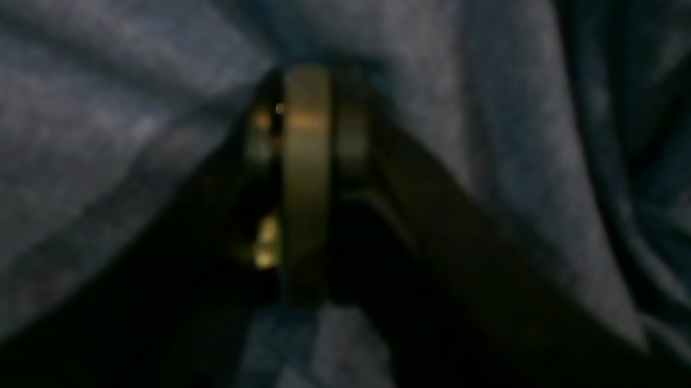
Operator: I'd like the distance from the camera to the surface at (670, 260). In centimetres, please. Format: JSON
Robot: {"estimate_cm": 12.3}
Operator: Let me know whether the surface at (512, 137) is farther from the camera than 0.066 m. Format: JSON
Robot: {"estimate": true}
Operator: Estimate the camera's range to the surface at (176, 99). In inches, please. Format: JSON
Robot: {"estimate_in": 4.0}
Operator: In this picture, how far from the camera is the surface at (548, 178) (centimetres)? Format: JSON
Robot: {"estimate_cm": 11.3}
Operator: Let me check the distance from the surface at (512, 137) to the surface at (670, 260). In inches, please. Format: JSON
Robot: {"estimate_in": 1.8}
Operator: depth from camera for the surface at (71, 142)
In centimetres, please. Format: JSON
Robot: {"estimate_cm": 9.7}
